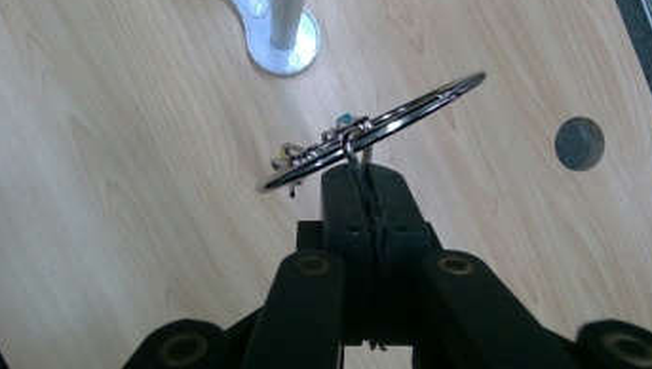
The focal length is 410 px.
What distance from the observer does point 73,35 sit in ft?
1.020

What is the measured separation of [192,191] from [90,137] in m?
0.088

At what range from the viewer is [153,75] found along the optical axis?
32.1 cm

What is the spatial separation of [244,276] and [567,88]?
329mm

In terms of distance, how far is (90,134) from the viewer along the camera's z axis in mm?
317

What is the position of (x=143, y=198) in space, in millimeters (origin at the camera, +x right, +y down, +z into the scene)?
(-144, 11, 325)

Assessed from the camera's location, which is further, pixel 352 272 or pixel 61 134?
pixel 61 134

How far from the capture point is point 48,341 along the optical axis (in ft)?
1.059

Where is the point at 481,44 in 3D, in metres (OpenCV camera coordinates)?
(0.136, -0.122, 0.356)

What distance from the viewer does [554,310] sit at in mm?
384

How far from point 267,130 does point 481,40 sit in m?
0.202

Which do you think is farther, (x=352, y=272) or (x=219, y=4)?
(x=219, y=4)

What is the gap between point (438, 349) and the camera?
64 millimetres

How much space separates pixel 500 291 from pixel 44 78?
358 mm

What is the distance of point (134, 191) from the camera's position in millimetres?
324

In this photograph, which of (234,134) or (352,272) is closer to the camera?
(352,272)

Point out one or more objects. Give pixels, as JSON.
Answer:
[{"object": "thin metal ring", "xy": [375, 130]}]

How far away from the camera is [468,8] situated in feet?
1.155
